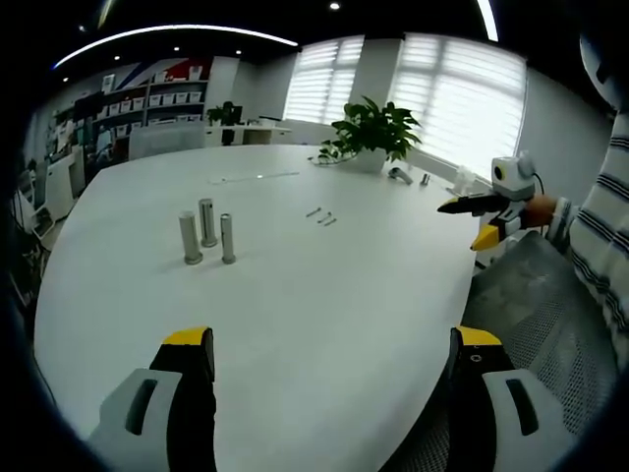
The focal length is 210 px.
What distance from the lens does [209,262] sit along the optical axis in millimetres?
232

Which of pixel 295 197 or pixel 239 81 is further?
pixel 239 81

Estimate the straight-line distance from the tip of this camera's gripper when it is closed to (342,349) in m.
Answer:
0.07

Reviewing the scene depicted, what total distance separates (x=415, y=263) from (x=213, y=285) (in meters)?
0.30

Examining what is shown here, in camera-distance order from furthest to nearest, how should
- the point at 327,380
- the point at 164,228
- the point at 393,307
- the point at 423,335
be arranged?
the point at 164,228
the point at 393,307
the point at 423,335
the point at 327,380

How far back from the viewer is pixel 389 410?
0.409 feet

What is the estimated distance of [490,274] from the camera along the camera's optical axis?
0.29 m

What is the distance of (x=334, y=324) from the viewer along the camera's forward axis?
0.20 metres

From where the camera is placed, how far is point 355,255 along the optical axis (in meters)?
0.32

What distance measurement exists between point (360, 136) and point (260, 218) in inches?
26.49

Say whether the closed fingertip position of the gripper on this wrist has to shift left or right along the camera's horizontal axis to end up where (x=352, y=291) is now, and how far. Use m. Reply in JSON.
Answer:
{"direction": "right", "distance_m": 0.027}

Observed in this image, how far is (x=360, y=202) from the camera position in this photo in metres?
0.53

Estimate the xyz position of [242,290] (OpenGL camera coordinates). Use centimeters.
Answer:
(-9.3, -5.5, -20.9)

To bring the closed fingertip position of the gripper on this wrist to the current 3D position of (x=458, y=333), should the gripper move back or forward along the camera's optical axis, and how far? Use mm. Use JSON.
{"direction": "back", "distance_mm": 27}

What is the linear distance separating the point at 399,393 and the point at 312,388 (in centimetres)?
7.8

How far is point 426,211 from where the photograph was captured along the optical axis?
60.4cm

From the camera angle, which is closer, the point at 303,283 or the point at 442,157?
the point at 303,283

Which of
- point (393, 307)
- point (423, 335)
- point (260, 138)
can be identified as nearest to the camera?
point (423, 335)

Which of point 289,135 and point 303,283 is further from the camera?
point 289,135

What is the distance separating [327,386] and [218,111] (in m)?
3.54

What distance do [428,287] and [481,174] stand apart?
2257 millimetres

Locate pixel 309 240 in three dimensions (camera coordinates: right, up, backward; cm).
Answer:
(-2.8, 0.0, -32.4)

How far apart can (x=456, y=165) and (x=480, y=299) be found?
2.20 meters

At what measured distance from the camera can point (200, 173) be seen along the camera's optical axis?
507 mm

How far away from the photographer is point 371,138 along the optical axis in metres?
0.81

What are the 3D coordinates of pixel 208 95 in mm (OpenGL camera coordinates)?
(-2785, 3395, -3411)

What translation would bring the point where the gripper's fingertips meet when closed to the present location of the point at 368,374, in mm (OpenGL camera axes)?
(33, -61, -40)
